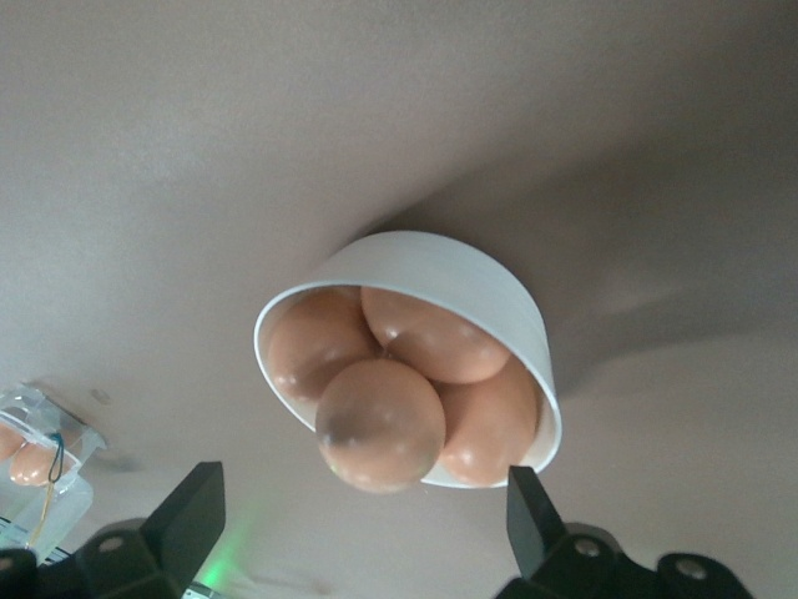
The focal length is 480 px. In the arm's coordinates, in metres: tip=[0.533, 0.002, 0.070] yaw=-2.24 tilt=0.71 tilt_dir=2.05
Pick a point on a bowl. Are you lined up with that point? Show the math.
Bowl: pixel (468, 267)
Where the gripper would land if lowered vertically: (370, 477)
Error right in the picture ≈ 0.017 m
Error up in the picture ≈ 0.056 m
Picture right, in the arm's axes = (cos(yaw), sin(yaw)) = (cos(-2.24), sin(-2.24)) = (-0.620, -0.784)
Picture up, in the arm's axes = (-sin(yaw), cos(yaw)) = (0.784, -0.620)
Move = error right × picture right + error up × picture up = 0.017 × (-0.620, -0.784) + 0.056 × (0.784, -0.620) = (0.033, -0.048) m
Target = tip + move = (0.533, 0.002) + (0.033, -0.048) = (0.566, -0.046) m
Distance to move = √(0.033² + (-0.048)²) = 0.058 m
Lined up (within 0.02 m)? 0.058 ≥ 0.02, so no
